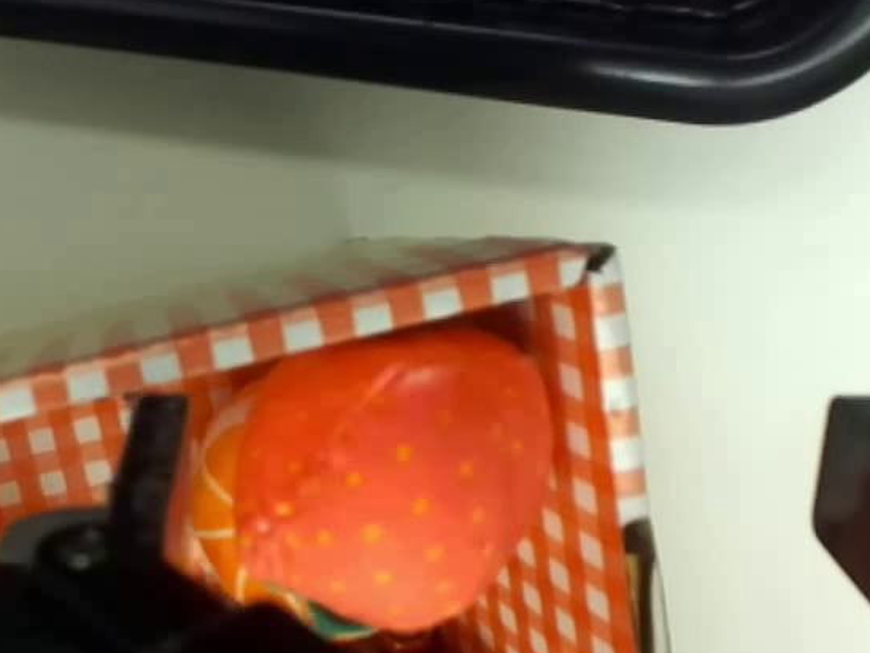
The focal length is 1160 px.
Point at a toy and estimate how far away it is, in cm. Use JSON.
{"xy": [392, 463], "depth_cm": 17.2}
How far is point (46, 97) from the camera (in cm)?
27.2
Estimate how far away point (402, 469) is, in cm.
17.2
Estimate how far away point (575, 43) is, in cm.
21.2
